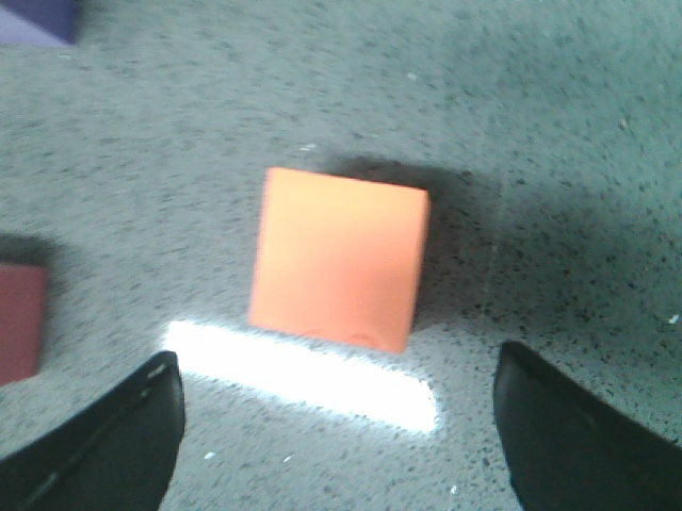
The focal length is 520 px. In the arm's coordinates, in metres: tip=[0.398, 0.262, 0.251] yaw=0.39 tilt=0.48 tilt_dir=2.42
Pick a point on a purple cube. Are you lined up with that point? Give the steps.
Purple cube: pixel (29, 21)
Going straight down, the gripper lands at: (395, 346)
Gap right in the picture ≈ -0.169 m
Gap up in the picture ≈ 0.146 m
Picture right, in the arm's axes = (cos(yaw), sin(yaw)) = (cos(0.39), sin(0.39)) = (0.925, 0.380)
Picture up, in the arm's axes = (-sin(yaw), cos(yaw)) = (-0.380, 0.925)
Move = gap right × picture right + gap up × picture up = -0.169 × (0.925, 0.380) + 0.146 × (-0.380, 0.925) = (-0.212, 0.071) m
New position = tip + move = (0.398, 0.262) + (-0.212, 0.071) = (0.186, 0.333) m
Distance to move = √((-0.212)² + 0.071²) = 0.224 m
Lined up (within 0.02 m)? 0.224 ≥ 0.02, so no
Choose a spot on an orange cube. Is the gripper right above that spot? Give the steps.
Orange cube: pixel (342, 240)
Going straight down, the gripper lands at: (395, 346)
Gap right in the picture ≈ -0.017 m
Gap up in the picture ≈ 0.037 m
Picture right, in the arm's axes = (cos(yaw), sin(yaw)) = (cos(0.39), sin(0.39)) = (0.925, 0.380)
Picture up, in the arm's axes = (-sin(yaw), cos(yaw)) = (-0.380, 0.925)
Move = gap right × picture right + gap up × picture up = -0.017 × (0.925, 0.380) + 0.037 × (-0.380, 0.925) = (-0.030, 0.028) m
New position = tip + move = (0.398, 0.262) + (-0.030, 0.028) = (0.368, 0.290) m
Distance to move = √((-0.030)² + 0.028²) = 0.041 m
Lined up (within 0.02 m)? 0.041 ≥ 0.02, so no
